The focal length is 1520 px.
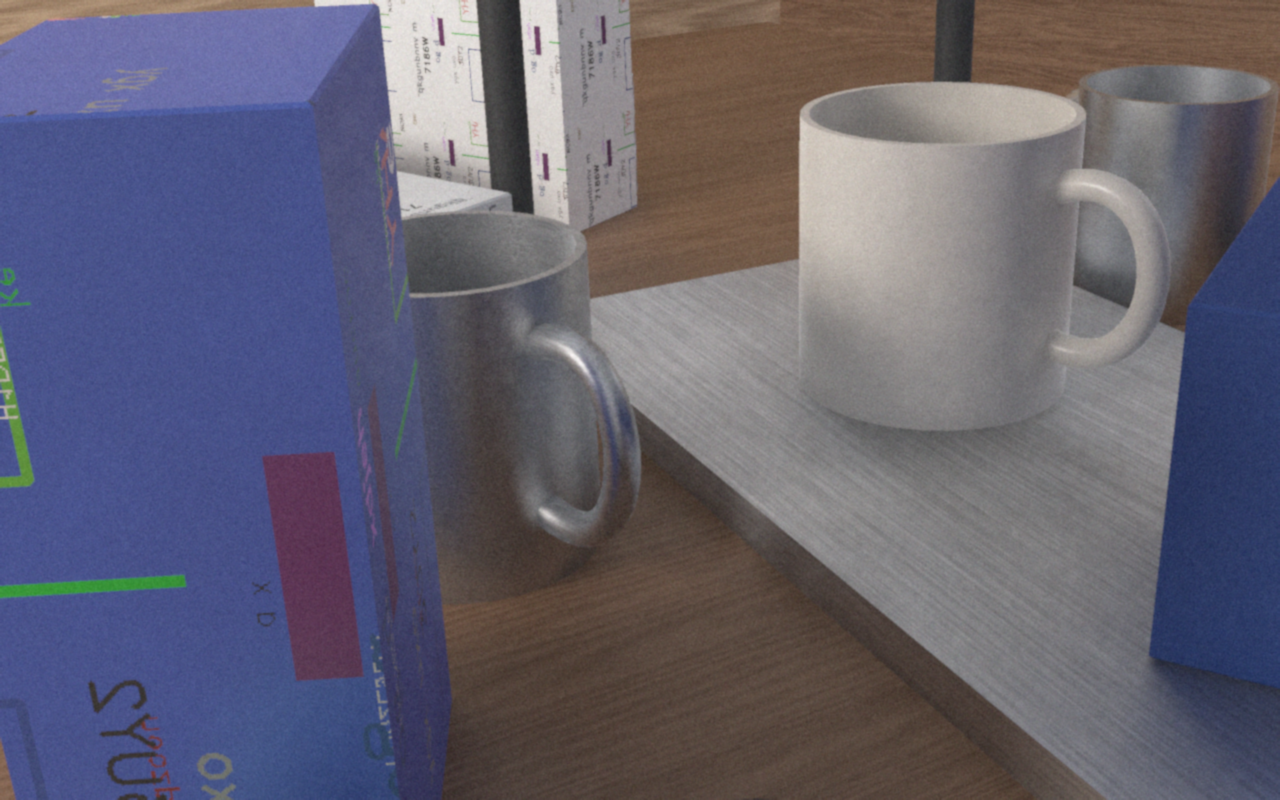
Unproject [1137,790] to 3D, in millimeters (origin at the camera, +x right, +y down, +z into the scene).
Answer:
(106, 83, 323)

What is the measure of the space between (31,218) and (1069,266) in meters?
0.35

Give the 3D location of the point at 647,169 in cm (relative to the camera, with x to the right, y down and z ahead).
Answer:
(0.4, -13.1, 86.4)

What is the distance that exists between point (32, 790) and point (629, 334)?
33.8 cm

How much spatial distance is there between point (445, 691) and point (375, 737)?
98 millimetres

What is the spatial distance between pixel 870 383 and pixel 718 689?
0.14m

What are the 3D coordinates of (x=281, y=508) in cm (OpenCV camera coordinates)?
(-6.1, 1.8, 25.7)

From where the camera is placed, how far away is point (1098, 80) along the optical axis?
2.080 ft

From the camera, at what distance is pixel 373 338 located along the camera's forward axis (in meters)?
0.28

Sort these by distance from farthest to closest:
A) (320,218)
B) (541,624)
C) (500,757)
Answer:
(541,624) > (500,757) > (320,218)

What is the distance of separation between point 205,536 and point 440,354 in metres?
0.15

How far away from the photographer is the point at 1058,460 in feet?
1.54

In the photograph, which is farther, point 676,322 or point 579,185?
point 579,185

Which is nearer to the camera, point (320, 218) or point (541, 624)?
point (320, 218)

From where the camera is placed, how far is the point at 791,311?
0.60 m

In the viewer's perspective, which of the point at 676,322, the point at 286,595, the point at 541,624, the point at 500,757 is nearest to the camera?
the point at 286,595

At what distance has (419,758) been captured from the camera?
1.033 feet

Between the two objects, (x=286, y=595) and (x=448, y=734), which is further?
(x=448, y=734)

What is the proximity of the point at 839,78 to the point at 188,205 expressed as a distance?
885mm

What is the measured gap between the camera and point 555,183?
0.74 m

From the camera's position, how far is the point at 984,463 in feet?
1.54

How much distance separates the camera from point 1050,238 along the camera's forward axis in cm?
47.7

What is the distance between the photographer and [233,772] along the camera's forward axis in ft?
0.91
